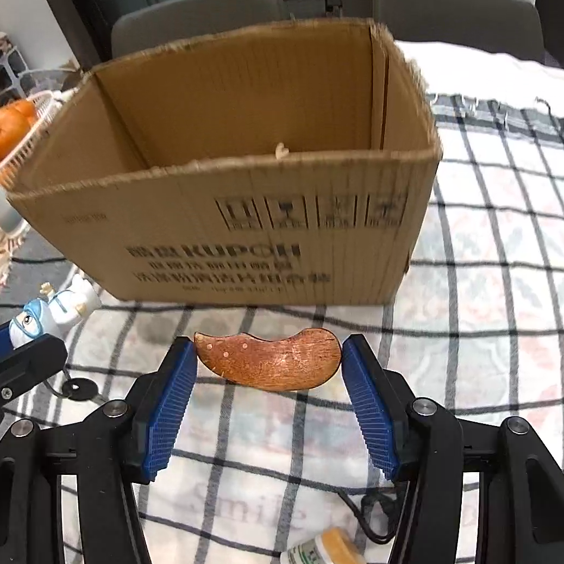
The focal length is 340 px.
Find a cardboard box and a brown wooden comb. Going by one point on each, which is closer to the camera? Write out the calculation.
Cardboard box: pixel (158, 182), depth ≈ 13.4 cm
Brown wooden comb: pixel (300, 362), depth ≈ 11.2 cm
Depths: 11.2 < 13.4
Closer: brown wooden comb
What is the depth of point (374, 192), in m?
0.13
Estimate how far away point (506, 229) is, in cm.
24.5
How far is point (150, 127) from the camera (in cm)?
27.6
